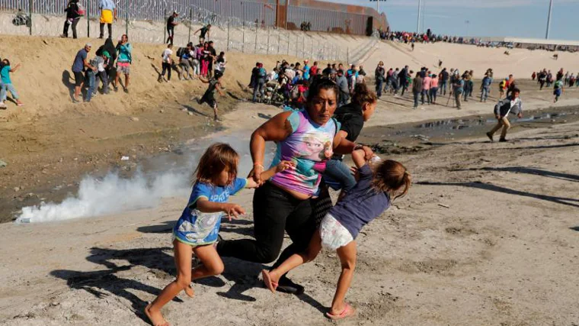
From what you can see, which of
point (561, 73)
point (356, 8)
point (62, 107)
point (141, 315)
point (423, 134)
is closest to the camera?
point (141, 315)

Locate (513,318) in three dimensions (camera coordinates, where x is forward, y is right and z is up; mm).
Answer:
(4582, 1793, -1242)

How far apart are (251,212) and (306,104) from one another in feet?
11.9

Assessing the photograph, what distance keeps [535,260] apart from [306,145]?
309 centimetres

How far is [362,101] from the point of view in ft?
17.4

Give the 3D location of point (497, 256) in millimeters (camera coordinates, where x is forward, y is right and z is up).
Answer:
(5996, 2171, -972)

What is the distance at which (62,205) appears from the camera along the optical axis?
33.0 feet

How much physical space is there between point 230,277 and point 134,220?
3516mm

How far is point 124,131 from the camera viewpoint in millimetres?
16406

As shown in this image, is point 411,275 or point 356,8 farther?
point 356,8

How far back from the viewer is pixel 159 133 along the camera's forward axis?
16922 mm

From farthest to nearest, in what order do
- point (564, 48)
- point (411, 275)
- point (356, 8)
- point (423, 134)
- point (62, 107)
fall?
point (564, 48), point (356, 8), point (423, 134), point (62, 107), point (411, 275)

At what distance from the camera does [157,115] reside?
18406 mm

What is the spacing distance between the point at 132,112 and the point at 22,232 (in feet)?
34.8

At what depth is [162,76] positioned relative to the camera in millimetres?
21250

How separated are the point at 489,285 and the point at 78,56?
1459 centimetres

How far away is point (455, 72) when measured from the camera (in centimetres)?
2888

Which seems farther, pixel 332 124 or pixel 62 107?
pixel 62 107

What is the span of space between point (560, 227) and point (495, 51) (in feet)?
203

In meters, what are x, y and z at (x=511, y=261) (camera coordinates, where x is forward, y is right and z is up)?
(5.86, 2.27, -1.00)

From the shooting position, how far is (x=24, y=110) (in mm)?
15602

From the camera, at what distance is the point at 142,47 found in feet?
73.7
